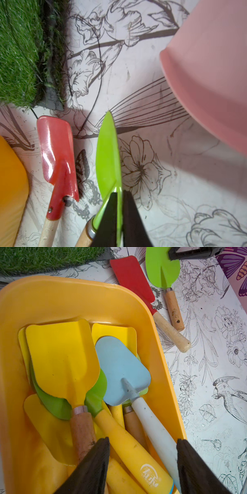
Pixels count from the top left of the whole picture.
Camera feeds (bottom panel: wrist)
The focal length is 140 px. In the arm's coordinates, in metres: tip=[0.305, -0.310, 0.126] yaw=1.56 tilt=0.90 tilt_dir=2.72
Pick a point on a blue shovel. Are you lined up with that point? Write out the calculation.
Blue shovel: at (123, 371)
Where the gripper would land if lowered vertically: (118, 436)
Offset right in the image ≈ 0.010 m
Offset up in the image ≈ 0.076 m
Image right, in the arm's axes = (cos(yaw), sin(yaw)) = (cos(1.56), sin(1.56)) = (0.011, 1.000)
Image up, in the arm's axes = (-sin(yaw), cos(yaw)) = (-1.000, 0.011)
Move = offset right × image right + offset up × image up = 0.010 × (0.011, 1.000) + 0.076 × (-1.000, 0.011) = (-0.076, 0.011) m
New position = tip + move = (0.305, -0.310) + (-0.076, 0.011) = (0.229, -0.299) m
Distance to move = √((-0.076)² + 0.011²) = 0.077 m
Lined up (within 0.02 m)? 0.077 ≥ 0.02, so no
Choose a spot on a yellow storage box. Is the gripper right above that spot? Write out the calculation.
Yellow storage box: at (43, 298)
Where the gripper would land if lowered vertically: (118, 436)
Offset right in the image ≈ -0.091 m
Offset up in the image ≈ 0.133 m
Image right, in the arm's axes = (cos(yaw), sin(yaw)) = (cos(1.56), sin(1.56)) = (0.011, 1.000)
Image up, in the arm's axes = (-sin(yaw), cos(yaw)) = (-1.000, 0.011)
Move = offset right × image right + offset up × image up = -0.091 × (0.011, 1.000) + 0.133 × (-1.000, 0.011) = (-0.134, -0.090) m
New position = tip + move = (0.305, -0.310) + (-0.134, -0.090) = (0.171, -0.400) m
Distance to move = √((-0.134)² + (-0.090)²) = 0.161 m
Lined up (within 0.02 m)? 0.161 ≥ 0.02, so no
